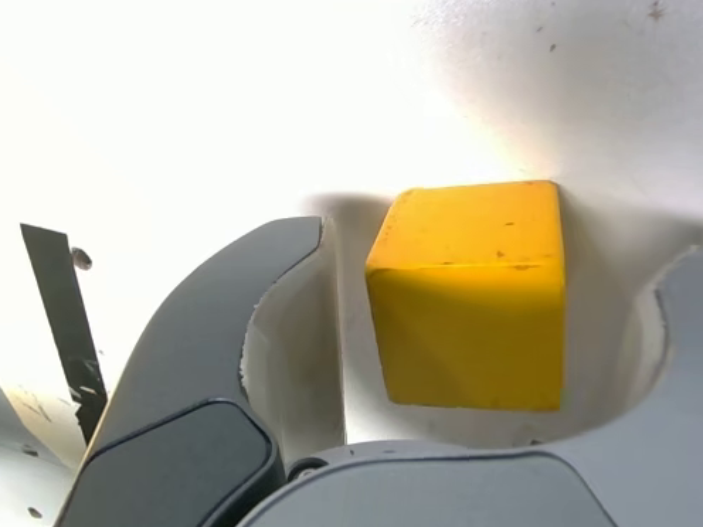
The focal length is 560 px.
strip visible ... true
